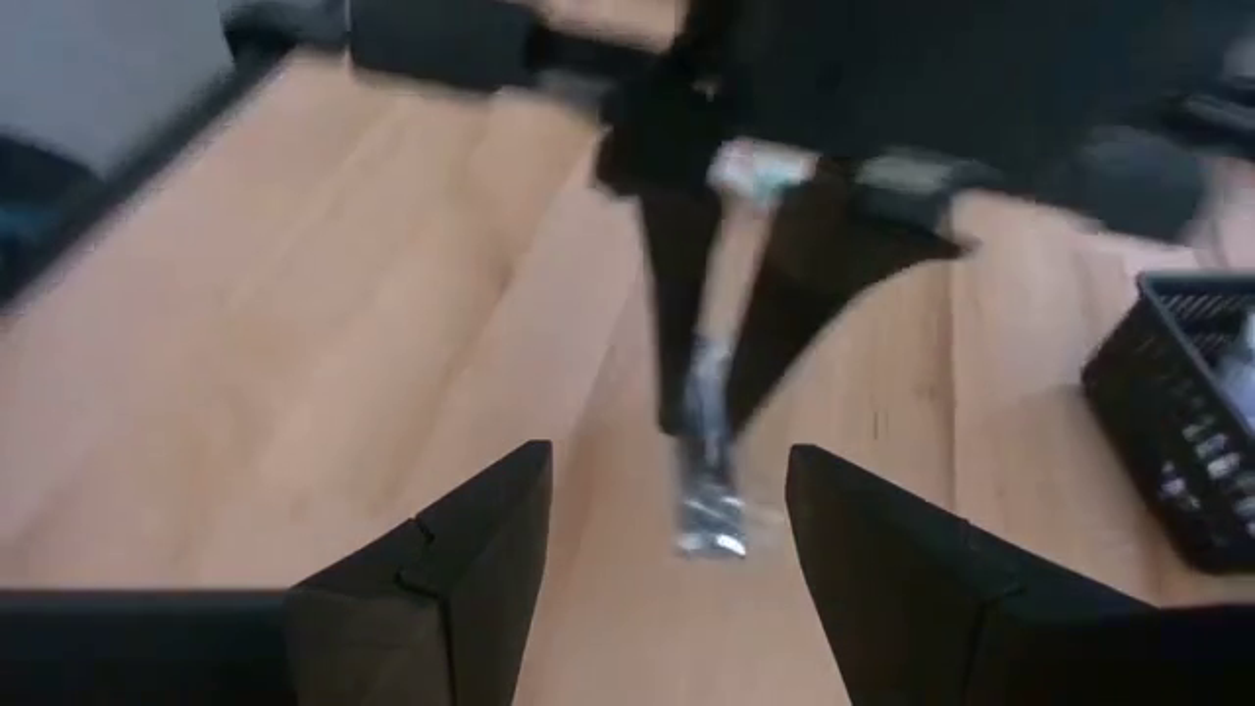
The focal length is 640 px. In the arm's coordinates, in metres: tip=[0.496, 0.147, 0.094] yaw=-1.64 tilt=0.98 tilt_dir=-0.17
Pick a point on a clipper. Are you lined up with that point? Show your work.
Clipper: pixel (710, 489)
Where the gripper would land if it went straight down: (608, 612)
Offset right in the image ~ 0.018 m
Offset up in the image ~ 0.016 m
Image right, in the arm's axes = (cos(yaw), sin(yaw)) = (cos(-1.64), sin(-1.64)) = (-0.069, -0.998)
Image up, in the arm's axes = (-sin(yaw), cos(yaw)) = (0.998, -0.069)
Move = offset right * image right + offset up * image up = 0.018 * (-0.069, -0.998) + 0.016 * (0.998, -0.069) = (0.015, -0.019) m
New position = tip + move = (0.496, 0.147) + (0.015, -0.019) = (0.511, 0.128) m
Length of the move = sqrt(0.015**2 + (-0.019)**2) = 0.024 m
Lined up (within 0.02 m)? 0.024 >= 0.02, so no
